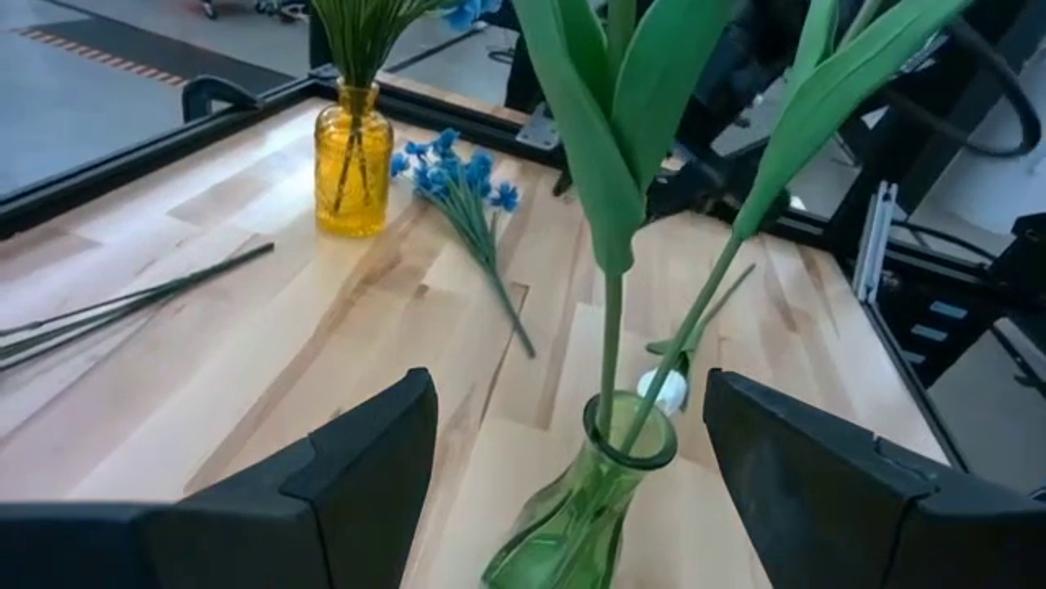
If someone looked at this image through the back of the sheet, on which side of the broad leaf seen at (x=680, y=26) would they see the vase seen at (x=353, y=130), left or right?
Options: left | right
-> right
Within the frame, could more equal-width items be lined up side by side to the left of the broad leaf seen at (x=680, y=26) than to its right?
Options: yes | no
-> yes
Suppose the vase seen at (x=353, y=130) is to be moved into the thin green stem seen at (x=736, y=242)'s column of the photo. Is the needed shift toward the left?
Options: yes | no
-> no
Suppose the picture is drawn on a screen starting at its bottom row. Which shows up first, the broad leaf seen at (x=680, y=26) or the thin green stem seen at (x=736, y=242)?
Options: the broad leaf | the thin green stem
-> the thin green stem
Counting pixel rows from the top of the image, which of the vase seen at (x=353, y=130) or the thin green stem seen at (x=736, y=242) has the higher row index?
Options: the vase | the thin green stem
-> the thin green stem
